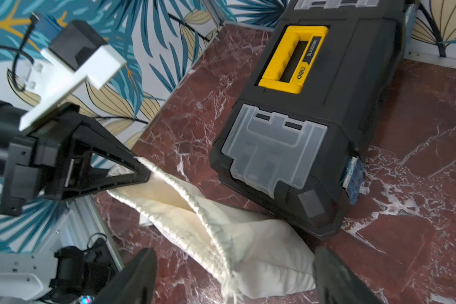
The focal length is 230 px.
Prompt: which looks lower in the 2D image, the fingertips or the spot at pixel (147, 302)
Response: The spot at pixel (147, 302).

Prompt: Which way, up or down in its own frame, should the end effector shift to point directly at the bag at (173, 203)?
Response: Down.

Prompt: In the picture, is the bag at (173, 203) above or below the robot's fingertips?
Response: Above.

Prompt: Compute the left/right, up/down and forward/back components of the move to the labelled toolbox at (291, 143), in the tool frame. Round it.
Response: Right by 3 inches, down by 2 inches and forward by 8 inches.

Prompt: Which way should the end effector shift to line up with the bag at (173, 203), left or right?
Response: Left.

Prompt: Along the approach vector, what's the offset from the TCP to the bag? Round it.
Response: 4 inches.

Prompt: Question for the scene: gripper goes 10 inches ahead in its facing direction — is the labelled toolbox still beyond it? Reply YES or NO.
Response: NO.

